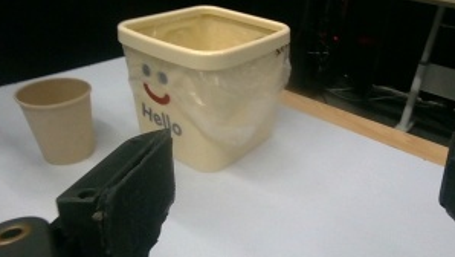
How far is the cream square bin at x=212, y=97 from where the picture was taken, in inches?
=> 13.2 in
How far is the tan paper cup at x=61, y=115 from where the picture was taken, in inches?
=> 13.5 in
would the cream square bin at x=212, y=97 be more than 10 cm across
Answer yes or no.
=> yes
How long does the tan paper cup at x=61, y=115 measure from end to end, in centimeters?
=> 10.0 cm
